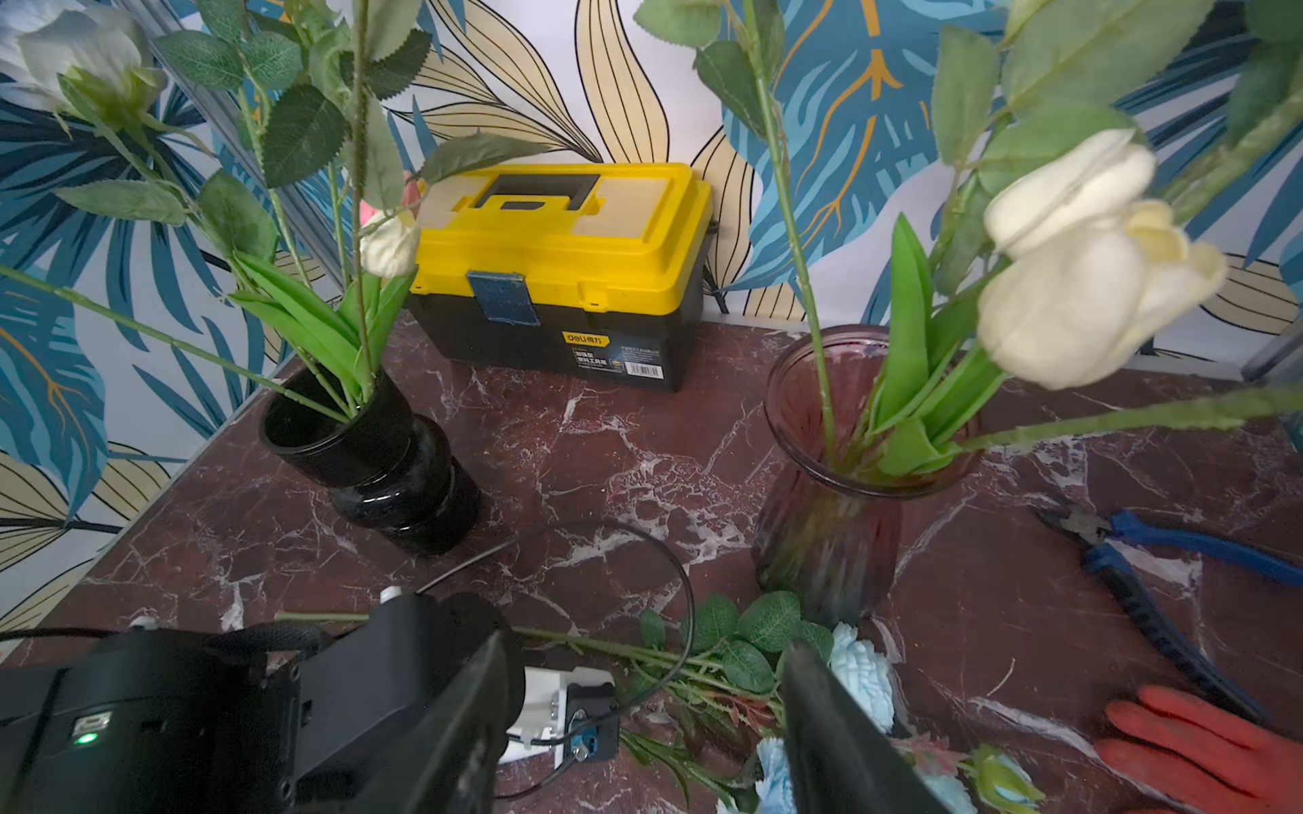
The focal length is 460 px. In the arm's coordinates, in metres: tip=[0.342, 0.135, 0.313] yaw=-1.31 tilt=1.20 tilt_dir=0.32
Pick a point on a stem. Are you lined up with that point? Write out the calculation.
Stem: pixel (776, 137)
Spot straight below the gripper: (702, 783)
Gap right in the picture ≈ 0.064 m
Gap up in the picture ≈ 0.209 m
Picture right, in the arm's axes = (cos(yaw), sin(yaw)) = (cos(-1.31), sin(-1.31)) = (0.258, -0.966)
Picture up, in the arm's axes = (-sin(yaw), cos(yaw)) = (0.966, 0.258)
Move = gap right * picture right + gap up * picture up = 0.064 * (0.258, -0.966) + 0.209 * (0.966, 0.258) = (0.218, -0.008) m
Target = tip + move = (0.342, 0.135) + (0.218, -0.008) = (0.560, 0.127) m
Distance to move = sqrt(0.218^2 + (-0.008)^2) = 0.218 m
Lined up (within 0.02 m)? 0.218 >= 0.02, so no
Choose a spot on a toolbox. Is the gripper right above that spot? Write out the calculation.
Toolbox: pixel (563, 252)
Spot straight below the gripper: (702, 783)
Gap right in the picture ≈ -0.093 m
Gap up in the picture ≈ 0.347 m
Picture right, in the arm's axes = (cos(yaw), sin(yaw)) = (cos(-1.31), sin(-1.31)) = (0.258, -0.966)
Picture up, in the arm's axes = (-sin(yaw), cos(yaw)) = (0.966, 0.258)
Move = gap right * picture right + gap up * picture up = -0.093 * (0.258, -0.966) + 0.347 * (0.966, 0.258) = (0.311, 0.179) m
Target = tip + move = (0.342, 0.135) + (0.311, 0.179) = (0.653, 0.314) m
Distance to move = sqrt(0.311^2 + 0.179^2) = 0.359 m
Lined up (within 0.02 m)? 0.359 >= 0.02, so no
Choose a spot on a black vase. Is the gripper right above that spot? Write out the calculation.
Black vase: pixel (400, 484)
Spot straight below the gripper: (702, 783)
Gap right in the picture ≈ -0.234 m
Gap up in the picture ≈ 0.177 m
Picture right, in the arm's axes = (cos(yaw), sin(yaw)) = (cos(-1.31), sin(-1.31)) = (0.258, -0.966)
Picture up, in the arm's axes = (-sin(yaw), cos(yaw)) = (0.966, 0.258)
Move = gap right * picture right + gap up * picture up = -0.234 * (0.258, -0.966) + 0.177 * (0.966, 0.258) = (0.111, 0.272) m
Target = tip + move = (0.342, 0.135) + (0.111, 0.272) = (0.453, 0.407) m
Distance to move = sqrt(0.111^2 + 0.272^2) = 0.294 m
Lined up (within 0.02 m)? 0.294 >= 0.02, so no
